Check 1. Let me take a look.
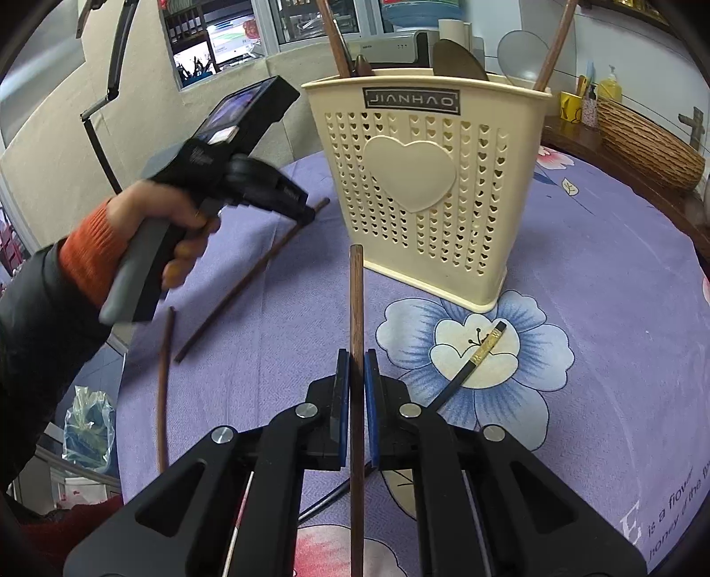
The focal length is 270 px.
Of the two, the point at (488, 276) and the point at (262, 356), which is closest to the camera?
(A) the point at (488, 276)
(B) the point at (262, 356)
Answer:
A
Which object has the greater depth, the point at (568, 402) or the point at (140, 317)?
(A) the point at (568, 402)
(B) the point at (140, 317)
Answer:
B
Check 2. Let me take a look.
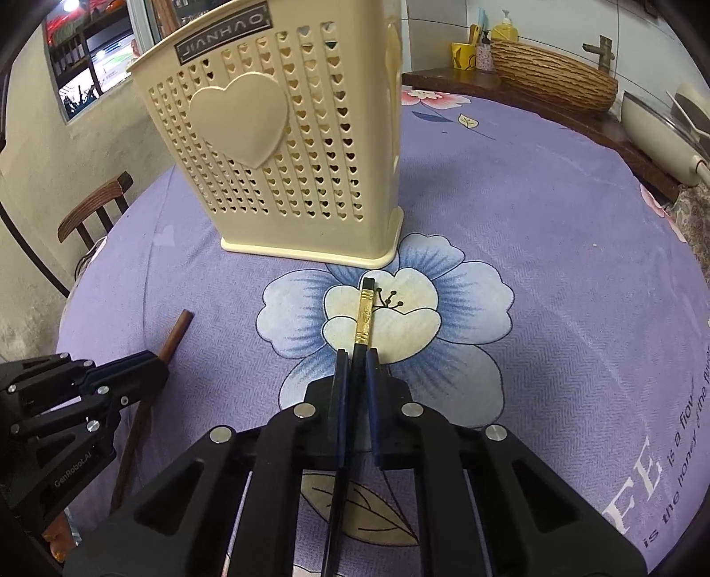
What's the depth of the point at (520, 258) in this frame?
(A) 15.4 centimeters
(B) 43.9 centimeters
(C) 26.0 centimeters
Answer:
A
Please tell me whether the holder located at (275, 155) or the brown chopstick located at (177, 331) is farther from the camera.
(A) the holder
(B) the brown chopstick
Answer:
B
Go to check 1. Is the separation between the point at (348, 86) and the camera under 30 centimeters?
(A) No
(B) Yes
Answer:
B
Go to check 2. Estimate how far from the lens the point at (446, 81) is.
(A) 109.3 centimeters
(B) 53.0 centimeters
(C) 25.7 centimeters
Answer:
B
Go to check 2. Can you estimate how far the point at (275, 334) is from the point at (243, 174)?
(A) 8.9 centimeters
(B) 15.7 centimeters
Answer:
A
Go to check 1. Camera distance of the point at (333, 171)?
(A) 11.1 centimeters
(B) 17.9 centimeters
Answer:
B
